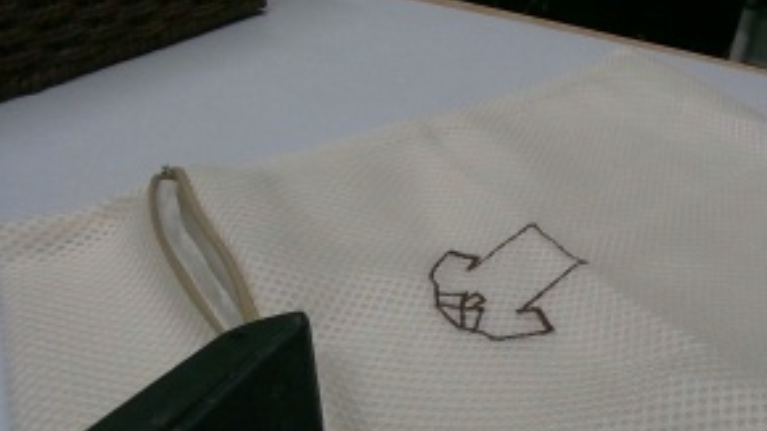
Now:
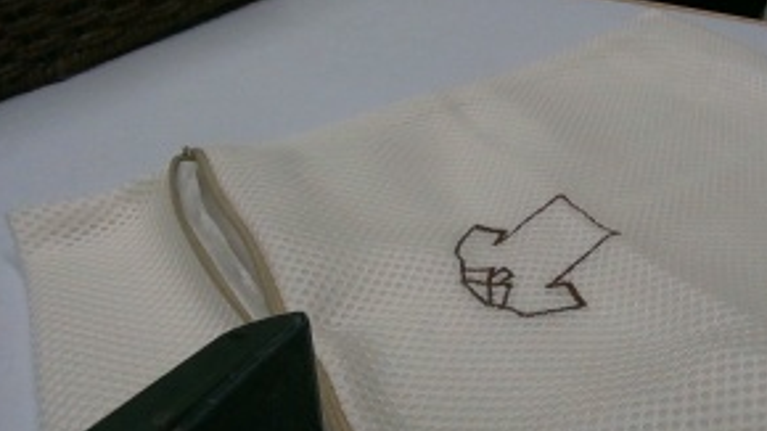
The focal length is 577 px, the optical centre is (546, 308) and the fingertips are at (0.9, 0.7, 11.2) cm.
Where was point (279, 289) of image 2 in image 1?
[257, 309]
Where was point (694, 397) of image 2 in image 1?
[652, 420]
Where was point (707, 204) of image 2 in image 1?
[670, 237]
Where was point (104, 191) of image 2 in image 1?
[80, 207]
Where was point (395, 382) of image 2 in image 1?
[369, 401]
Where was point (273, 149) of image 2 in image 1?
[254, 171]
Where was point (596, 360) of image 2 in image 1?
[562, 383]
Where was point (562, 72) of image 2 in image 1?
[536, 105]
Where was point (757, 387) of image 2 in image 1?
[711, 411]
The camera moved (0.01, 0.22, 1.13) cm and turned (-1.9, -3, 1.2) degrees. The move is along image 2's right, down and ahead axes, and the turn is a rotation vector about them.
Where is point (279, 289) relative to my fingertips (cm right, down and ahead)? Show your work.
Same point in image 1: (257, 309)
Lens distortion: small
Without the rotation = (257, 309) rotated by (1.9, 3, -1.2) degrees = (294, 296)
Disparity in x = 294 - 279 = 15 px
Pixels from centre = 294 - 546 = -252 px
Depth = (focal length * move right - pixels from centre * move ahead) / disparity = (577 * 0.01 - (-252) * 1.13) / 15 = (5.77 - (-284.76)) / 15 = 290.53 / 15 = 19.4 cm
Right of the camera = (x - centre x) * depth / focal length = (279 - 546) * 19.4 / 577 = -9.0 cm
Down from the camera = (y - centre y) * depth / focal length = (289 - 308) * 19.4 / 577 = -0.6 cm
Offset = (right, down, depth) - fingertips = (-9.0, -0.6, 19.4) - (0.9, 0.7, 11.2) = (-9.9, -1.3, 8.2) cm
Between the fingers? no
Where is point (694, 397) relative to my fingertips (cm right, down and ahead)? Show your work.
Same point in image 1: (652, 420)
Lens distortion: small
Without the rotation = (652, 420) rotated by (1.9, 3, -1.2) degrees = (685, 399)
Disparity in x = 685 - 694 = -9 px, too small to triangulate
Estimated depth: about 16.7 cm
Right of the camera = (x - centre x) * depth / focal length = (694 - 546) * 16.7 / 577 = 4.3 cm
Down from the camera = (y - centre y) * depth / focal length = (397 - 308) * 16.7 / 577 = 2.6 cm
Offset = (right, down, depth) - fingertips = (4.3, 2.6, 16.7) - (0.9, 0.7, 11.2) = (3.4, 1.9, 5.5) cm
Between the fingers? no
